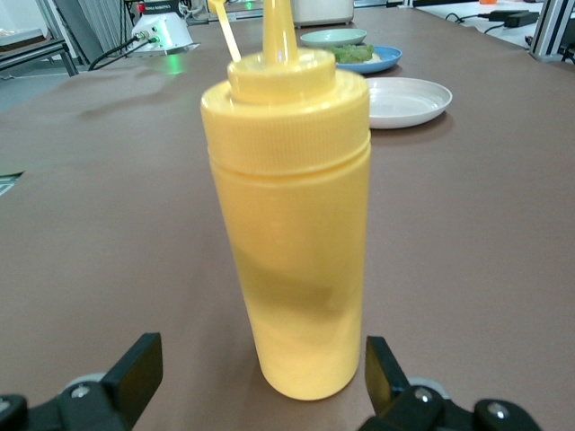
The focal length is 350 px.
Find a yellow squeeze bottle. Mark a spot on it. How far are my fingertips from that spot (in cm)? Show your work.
Where the fingertips would meet: pixel (266, 343), depth ~ 16.4 cm
Yellow squeeze bottle: pixel (286, 125), depth ~ 10.4 cm
Forward = object depth - fingertip depth = 10.4 - 16.4 = -6.0 cm
Right of the fingertips ~ 1.0 cm
Down from the fingertips ~ -8.7 cm
Total distance = sqrt(forward**2 + right**2 + down**2) = sqrt((-6.0)**2 + 1.0**2 + (-8.7)**2) = 10.6 cm
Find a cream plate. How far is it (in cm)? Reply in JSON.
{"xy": [402, 102], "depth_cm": 55.9}
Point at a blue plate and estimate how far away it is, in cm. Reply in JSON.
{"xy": [390, 54], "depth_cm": 80.4}
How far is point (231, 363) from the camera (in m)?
0.219
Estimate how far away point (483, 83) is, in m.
0.622
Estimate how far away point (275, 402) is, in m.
0.196
